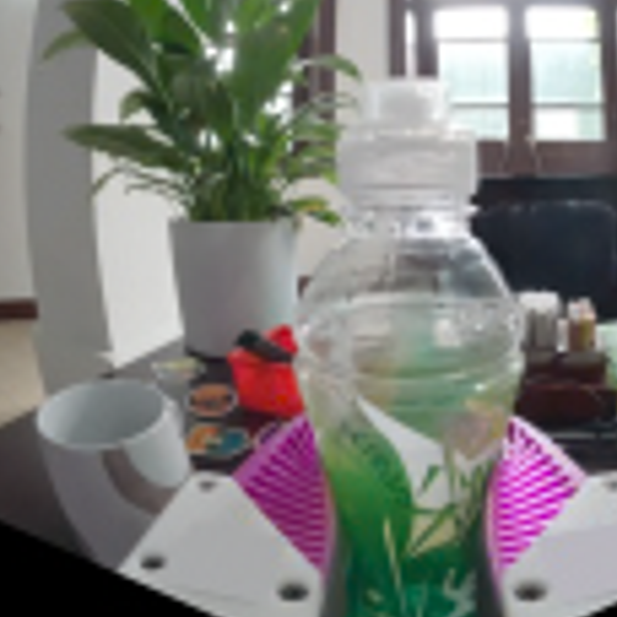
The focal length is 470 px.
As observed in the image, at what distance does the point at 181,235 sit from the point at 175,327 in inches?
40.35

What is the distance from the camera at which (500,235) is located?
85.3cm

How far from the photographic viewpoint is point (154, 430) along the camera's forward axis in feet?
0.731

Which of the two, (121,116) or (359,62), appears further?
(359,62)

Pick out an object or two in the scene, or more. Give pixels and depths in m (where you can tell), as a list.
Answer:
- dark-framed door [516, 40]: 2.811 m
- clear plastic water bottle [414, 403]
- white mug [110, 441]

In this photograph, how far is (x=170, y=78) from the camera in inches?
16.76

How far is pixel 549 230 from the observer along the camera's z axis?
792 mm

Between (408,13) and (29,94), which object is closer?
(29,94)

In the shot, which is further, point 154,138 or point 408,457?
point 154,138

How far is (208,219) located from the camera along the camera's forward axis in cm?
53.5

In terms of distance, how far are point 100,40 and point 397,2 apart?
131.49 inches

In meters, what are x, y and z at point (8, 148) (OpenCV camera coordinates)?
(-2.319, -1.007, 2.834)

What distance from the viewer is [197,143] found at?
490mm

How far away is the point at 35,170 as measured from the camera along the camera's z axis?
1.191 metres

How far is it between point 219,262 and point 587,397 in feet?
1.254

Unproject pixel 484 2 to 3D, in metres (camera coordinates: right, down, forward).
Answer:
(1.254, -2.276, 2.824)

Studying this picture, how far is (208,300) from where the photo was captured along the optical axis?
0.523 meters

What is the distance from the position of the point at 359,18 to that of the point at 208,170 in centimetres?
329.9
